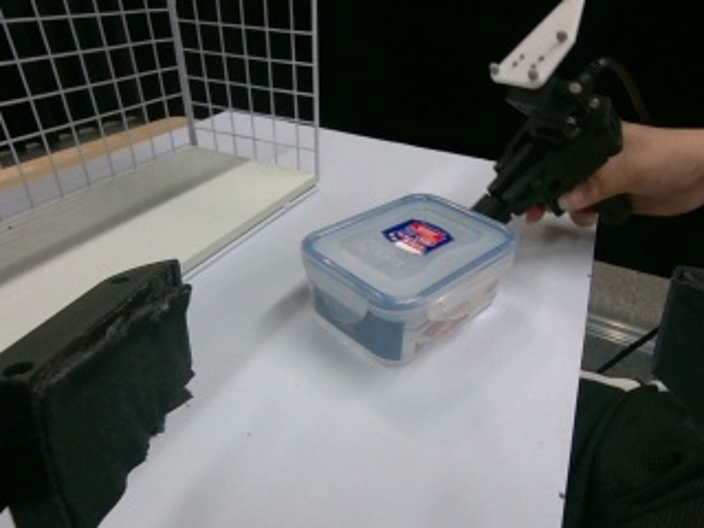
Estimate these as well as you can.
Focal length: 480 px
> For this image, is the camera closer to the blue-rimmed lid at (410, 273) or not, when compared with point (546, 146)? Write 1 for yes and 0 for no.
1
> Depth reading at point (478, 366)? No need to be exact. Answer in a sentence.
From where the picture was taken, point (478, 366) is about 11 inches away.
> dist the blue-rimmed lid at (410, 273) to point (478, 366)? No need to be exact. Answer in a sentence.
The Euclidean distance from the blue-rimmed lid at (410, 273) to point (478, 366) measures 3 inches.
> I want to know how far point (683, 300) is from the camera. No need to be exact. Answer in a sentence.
Measured from the camera, point (683, 300) is 3 inches away.
